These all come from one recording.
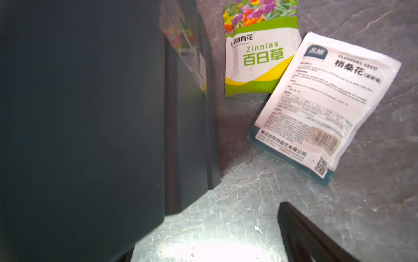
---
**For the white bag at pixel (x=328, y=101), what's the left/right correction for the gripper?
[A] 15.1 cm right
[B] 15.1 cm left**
A

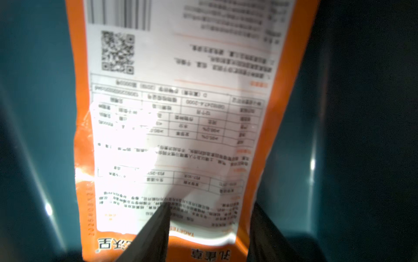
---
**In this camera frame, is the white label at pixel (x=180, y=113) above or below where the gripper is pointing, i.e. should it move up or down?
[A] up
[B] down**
A

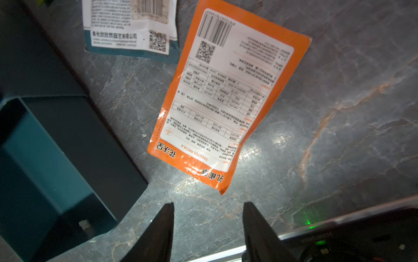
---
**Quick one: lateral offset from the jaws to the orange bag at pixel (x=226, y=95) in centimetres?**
2.0 cm right

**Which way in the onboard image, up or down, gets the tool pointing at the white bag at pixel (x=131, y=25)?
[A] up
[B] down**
A

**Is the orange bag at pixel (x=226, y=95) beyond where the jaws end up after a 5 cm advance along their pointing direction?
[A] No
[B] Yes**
B

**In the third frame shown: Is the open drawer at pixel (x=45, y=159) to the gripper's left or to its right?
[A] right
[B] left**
B

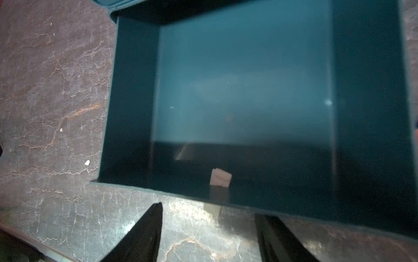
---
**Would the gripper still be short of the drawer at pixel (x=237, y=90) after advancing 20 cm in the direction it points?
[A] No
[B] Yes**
A

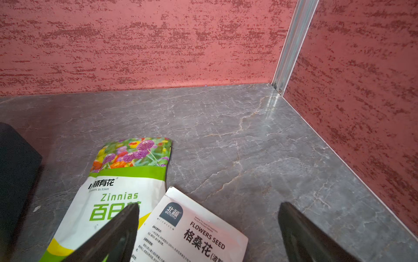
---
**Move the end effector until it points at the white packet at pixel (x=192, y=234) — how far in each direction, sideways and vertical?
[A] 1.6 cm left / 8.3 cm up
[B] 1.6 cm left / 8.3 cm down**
B

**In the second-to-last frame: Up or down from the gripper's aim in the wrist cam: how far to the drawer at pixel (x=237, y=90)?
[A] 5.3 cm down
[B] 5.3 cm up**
B

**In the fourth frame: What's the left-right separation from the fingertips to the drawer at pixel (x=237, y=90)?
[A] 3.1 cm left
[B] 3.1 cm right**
B

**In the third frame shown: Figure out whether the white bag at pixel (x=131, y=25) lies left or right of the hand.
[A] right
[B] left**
B

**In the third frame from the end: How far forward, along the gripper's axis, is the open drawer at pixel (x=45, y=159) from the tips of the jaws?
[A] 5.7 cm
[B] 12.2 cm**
B

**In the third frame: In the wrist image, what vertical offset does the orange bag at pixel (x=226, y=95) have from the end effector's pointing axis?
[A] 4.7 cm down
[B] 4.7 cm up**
B

